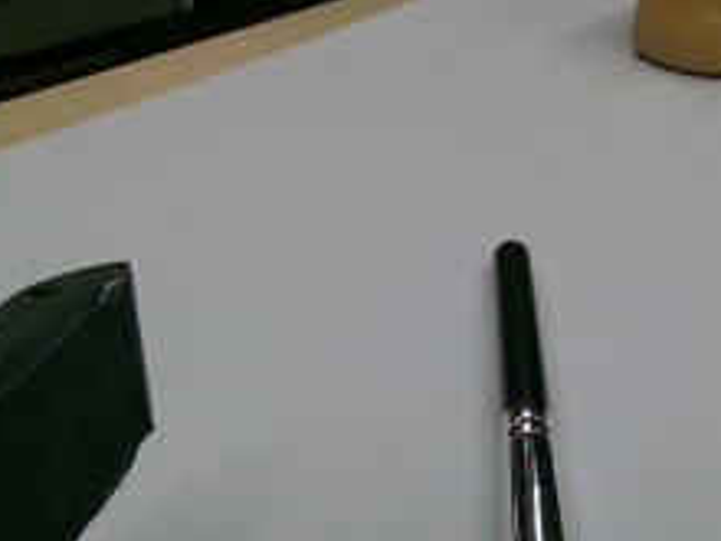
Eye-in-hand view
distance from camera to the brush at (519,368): 17.9cm.
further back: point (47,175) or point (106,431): Point (47,175).
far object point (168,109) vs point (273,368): Point (168,109).
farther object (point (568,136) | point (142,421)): Point (568,136).
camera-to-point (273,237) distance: 25.5cm.
